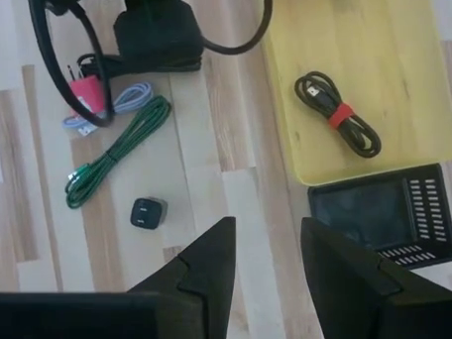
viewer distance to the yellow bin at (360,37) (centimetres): 41.3
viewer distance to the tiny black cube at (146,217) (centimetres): 35.4
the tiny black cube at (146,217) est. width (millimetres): 35
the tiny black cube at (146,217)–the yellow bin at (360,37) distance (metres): 0.348
